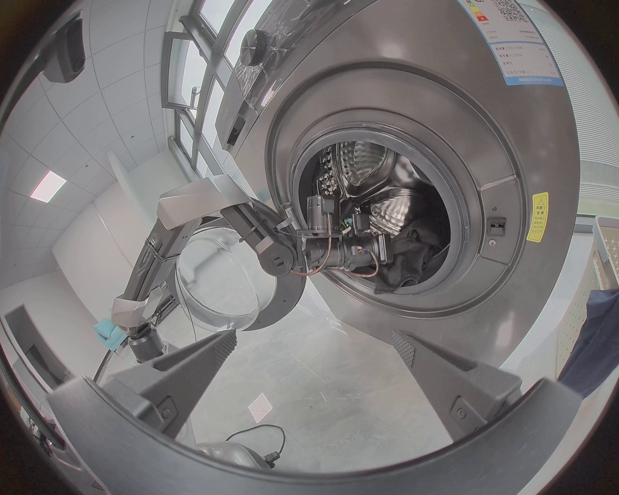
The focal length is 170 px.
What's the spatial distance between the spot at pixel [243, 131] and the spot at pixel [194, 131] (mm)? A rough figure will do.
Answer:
2942 mm
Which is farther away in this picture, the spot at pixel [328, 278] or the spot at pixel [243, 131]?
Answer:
the spot at pixel [328, 278]
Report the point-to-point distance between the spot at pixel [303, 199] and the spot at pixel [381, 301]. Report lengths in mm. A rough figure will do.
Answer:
302 mm
